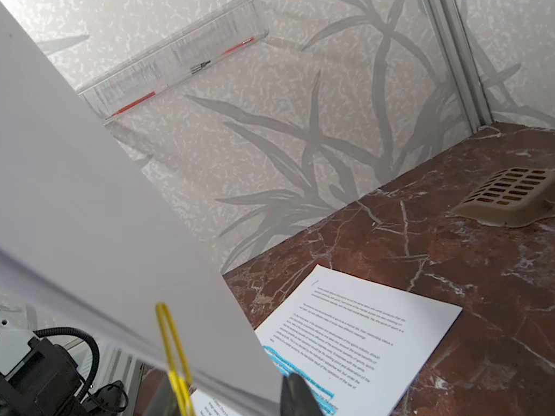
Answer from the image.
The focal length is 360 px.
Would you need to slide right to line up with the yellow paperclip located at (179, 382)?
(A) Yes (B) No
B
